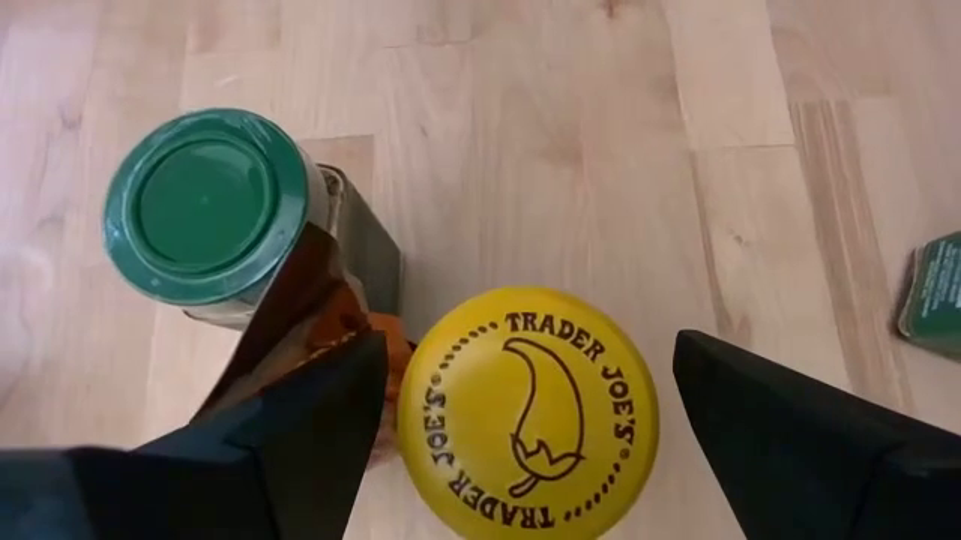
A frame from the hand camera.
Prompt: If the next step is backing off from the green-lidded jar at (x=210, y=203), which way, left or right in the camera image, should the gripper head?
Response: right

Prompt: A curtain is lowered over the photo from its top edge. Which of the brown-orange packet at (x=308, y=324) or the green-lidded jar at (x=210, y=203) gets covered first?
Response: the green-lidded jar

Prompt: After mirroring the image top-to-bottom, on which side of the gripper, right or left, would the brown-orange packet at (x=308, y=324) sit?
Response: left

